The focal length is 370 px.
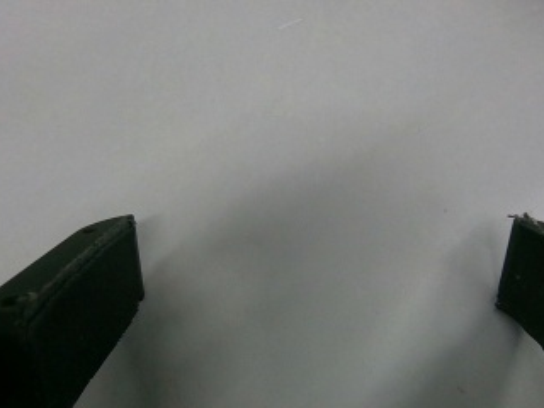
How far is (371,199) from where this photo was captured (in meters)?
0.113

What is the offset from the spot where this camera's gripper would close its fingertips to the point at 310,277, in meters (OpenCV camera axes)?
(-0.004, 0.013, -0.009)

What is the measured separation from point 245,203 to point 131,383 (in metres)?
0.057

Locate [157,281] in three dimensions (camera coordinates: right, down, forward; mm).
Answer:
(-32, 22, 106)

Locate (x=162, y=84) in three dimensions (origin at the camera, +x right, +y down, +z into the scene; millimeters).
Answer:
(-40, -44, 136)

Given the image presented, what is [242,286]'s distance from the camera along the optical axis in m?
0.104

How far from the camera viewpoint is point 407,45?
139 mm

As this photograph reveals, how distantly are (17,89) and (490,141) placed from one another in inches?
6.62

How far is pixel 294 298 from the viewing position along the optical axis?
4.02 inches

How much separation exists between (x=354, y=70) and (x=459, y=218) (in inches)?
2.56

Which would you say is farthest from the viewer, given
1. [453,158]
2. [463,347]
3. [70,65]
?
[70,65]

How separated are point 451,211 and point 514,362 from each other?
0.143 feet

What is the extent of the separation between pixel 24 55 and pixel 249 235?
116 millimetres

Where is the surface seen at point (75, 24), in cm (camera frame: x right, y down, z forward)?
(-7.9, -7.2, 15.1)

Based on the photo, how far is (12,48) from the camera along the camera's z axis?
0.147 m

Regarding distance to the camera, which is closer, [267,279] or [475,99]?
[267,279]

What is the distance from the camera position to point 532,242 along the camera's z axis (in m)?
0.075

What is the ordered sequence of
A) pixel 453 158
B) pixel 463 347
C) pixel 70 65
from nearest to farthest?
pixel 463 347
pixel 453 158
pixel 70 65

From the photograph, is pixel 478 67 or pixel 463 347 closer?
pixel 463 347

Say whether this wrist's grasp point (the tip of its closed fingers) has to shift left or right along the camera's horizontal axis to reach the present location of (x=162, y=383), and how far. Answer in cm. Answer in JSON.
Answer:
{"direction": "left", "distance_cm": 4.2}

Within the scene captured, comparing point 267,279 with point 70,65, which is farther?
point 70,65

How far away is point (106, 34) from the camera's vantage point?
0.148m

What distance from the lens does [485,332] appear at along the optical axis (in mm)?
96

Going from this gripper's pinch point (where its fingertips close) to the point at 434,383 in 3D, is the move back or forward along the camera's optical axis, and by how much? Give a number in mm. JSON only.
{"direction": "back", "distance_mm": 22}

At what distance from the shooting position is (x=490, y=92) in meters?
0.128

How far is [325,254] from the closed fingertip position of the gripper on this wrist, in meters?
0.009

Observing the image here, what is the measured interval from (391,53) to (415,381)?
0.112 m
